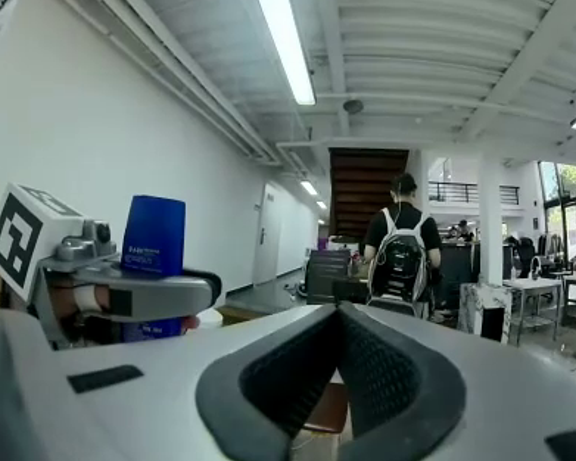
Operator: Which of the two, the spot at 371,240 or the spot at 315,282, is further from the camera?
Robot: The spot at 315,282.
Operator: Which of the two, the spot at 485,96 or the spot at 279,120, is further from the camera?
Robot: The spot at 279,120.
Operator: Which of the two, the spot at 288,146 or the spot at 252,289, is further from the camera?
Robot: The spot at 252,289.
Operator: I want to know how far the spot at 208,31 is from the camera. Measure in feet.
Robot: 4.9 feet.
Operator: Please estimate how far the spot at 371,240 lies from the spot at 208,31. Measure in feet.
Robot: 7.3 feet.
